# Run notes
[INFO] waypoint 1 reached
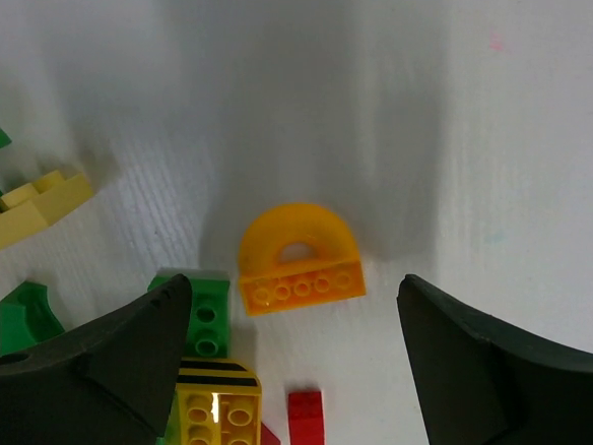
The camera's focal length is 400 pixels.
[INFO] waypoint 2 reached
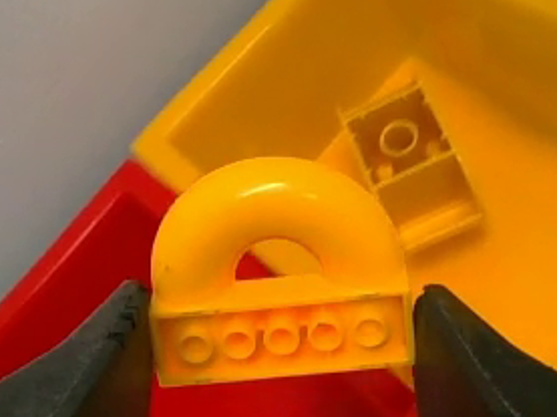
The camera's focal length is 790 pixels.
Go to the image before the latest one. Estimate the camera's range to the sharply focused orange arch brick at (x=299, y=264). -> 15.7 cm
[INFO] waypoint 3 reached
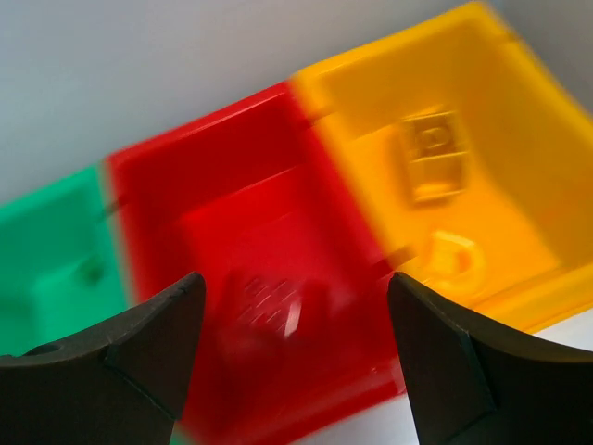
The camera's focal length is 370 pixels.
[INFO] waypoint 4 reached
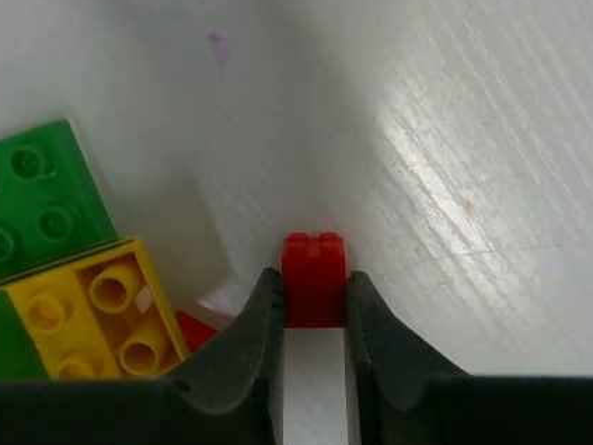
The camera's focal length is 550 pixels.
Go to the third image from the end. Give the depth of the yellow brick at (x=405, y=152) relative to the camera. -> 26.3 cm
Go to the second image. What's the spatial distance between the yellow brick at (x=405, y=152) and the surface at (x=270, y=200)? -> 13.3 cm
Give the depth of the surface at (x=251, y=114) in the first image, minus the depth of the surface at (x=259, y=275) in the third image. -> -6.8 cm
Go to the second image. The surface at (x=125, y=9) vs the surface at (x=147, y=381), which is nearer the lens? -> the surface at (x=147, y=381)
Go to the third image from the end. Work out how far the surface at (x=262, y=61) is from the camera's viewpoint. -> 26.7 cm
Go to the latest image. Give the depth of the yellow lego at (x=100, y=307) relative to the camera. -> 12.2 cm
